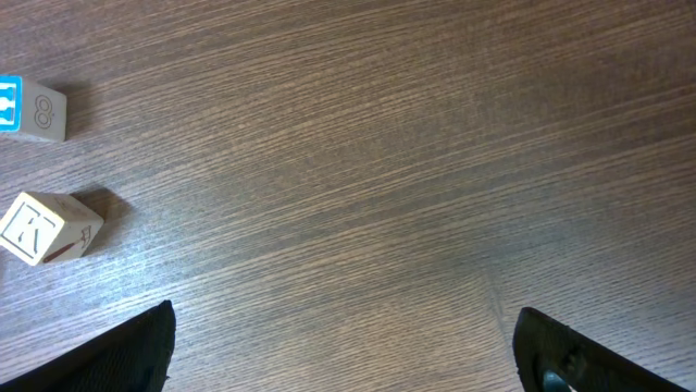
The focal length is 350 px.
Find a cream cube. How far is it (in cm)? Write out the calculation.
Position in the image: (49, 224)
Edge pixels: (25, 261), (69, 196)
Size in pixels = √((69 − 25)² + (261 − 196)²) = 78 px
Real size ≈ 4.2 cm
Distance = focal length × real size / size in pixels = 350 × 4.2 / 78 = 18.8 cm
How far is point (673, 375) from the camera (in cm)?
20.3
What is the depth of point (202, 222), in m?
0.214
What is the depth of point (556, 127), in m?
0.215
